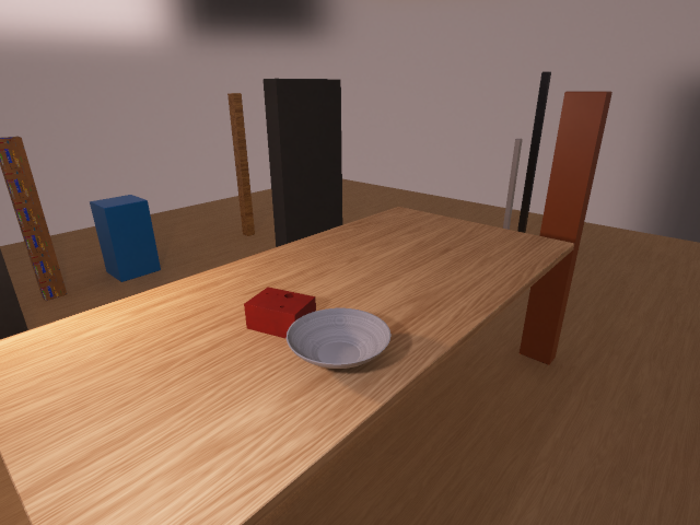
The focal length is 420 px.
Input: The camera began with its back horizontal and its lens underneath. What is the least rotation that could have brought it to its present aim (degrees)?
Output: approx. 67°
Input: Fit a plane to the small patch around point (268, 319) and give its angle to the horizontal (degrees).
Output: approx. 90°
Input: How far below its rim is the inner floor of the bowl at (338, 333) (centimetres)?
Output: approx. 5.8 centimeters
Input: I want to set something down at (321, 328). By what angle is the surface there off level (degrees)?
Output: approx. 36°
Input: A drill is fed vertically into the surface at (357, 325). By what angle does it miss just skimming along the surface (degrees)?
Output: approx. 52°
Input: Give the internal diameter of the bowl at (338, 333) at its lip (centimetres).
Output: approx. 24.0 centimeters
